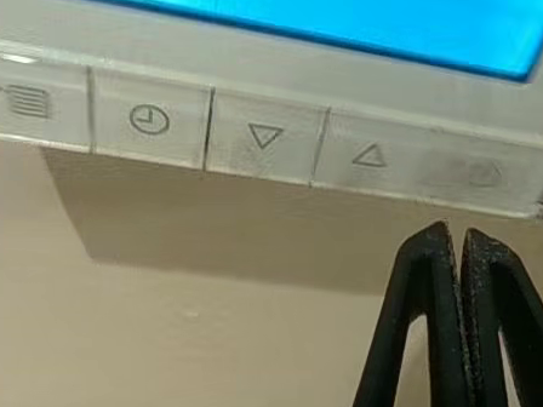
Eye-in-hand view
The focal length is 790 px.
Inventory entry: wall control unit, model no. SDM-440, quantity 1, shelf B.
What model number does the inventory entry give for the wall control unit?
SDM-440
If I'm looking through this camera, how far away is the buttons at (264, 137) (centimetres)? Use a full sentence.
The distance from the camera to the buttons at (264, 137) is 11.6 cm.
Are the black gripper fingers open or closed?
The gripper fingers are closed, with their tips nearly touching.
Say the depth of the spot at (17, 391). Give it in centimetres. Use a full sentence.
From where the picture was taken, the spot at (17, 391) is about 19.8 cm away.
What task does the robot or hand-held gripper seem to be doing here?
It seems to be reaching up to press a button on a control panel.
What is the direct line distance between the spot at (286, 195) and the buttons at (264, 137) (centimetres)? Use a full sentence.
The actual distance between the spot at (286, 195) and the buttons at (264, 137) is close to 3.3 cm.
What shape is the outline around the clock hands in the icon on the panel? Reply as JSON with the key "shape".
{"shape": "circle"}
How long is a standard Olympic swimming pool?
A standard Olympic swimming pool is 50 metres long.
